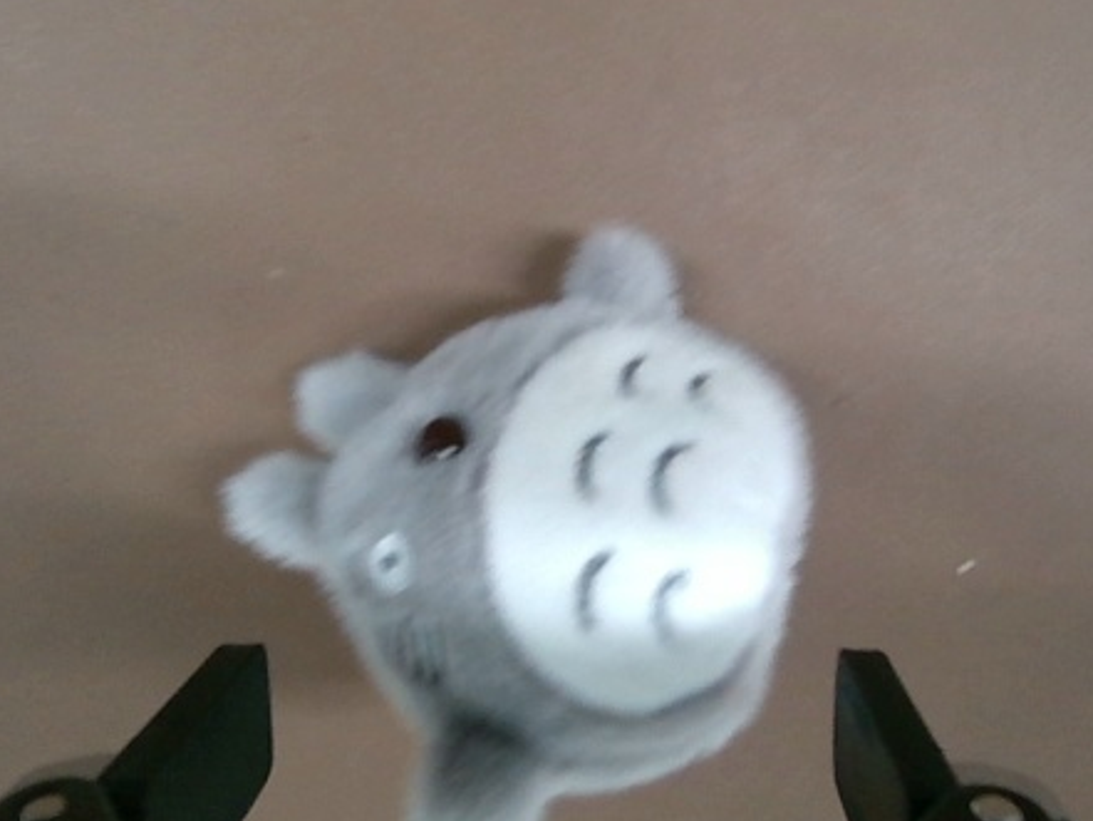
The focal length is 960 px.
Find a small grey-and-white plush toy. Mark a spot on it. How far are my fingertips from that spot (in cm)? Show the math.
Where the fingertips would meet: pixel (552, 703), depth ≈ 16.4 cm
Small grey-and-white plush toy: pixel (546, 527), depth ≈ 15.5 cm
Forward = object depth − fingertip depth = 15.5 − 16.4 = -0.9 cm
Right of the fingertips ≈ 0.0 cm
Down from the fingertips ≈ -3.2 cm
Straight-line distance = √(forward² + right² + down²) = √((-0.9)² + 0.0² + (-3.2)²) = 3.3 cm
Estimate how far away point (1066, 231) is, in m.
0.234
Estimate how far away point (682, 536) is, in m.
0.158
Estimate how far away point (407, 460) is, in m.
0.170
